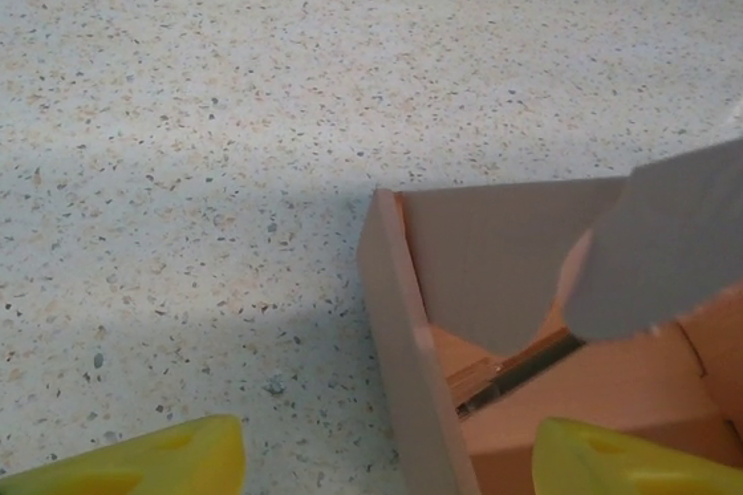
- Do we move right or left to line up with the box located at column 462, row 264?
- right
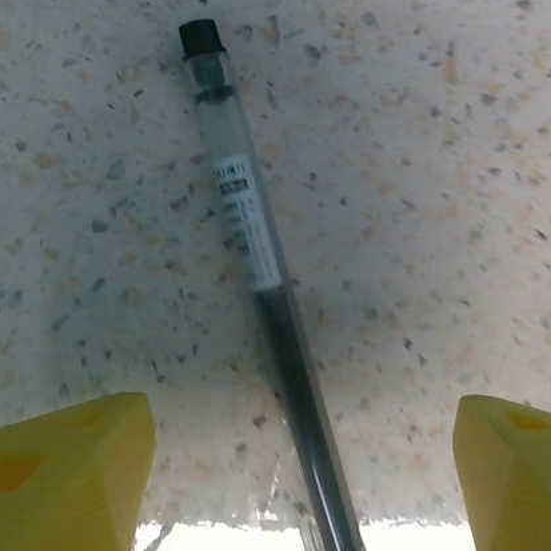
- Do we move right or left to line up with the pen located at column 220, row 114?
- left
